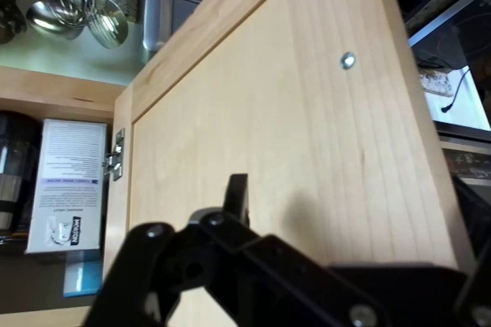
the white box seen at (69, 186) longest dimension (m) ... 0.167
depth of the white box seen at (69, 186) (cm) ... 42.8
